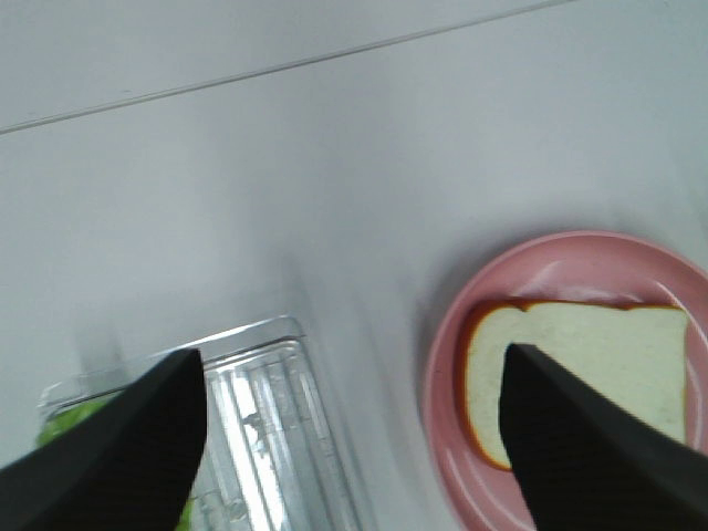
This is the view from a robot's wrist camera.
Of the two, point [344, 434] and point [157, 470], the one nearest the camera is point [157, 470].
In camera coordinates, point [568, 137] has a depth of 360 mm.
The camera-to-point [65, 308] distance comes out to 317 mm.
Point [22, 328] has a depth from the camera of 313 mm.
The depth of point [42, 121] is 330 mm.
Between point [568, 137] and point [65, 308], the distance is 327 mm.
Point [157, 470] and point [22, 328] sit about 269 mm from each other.
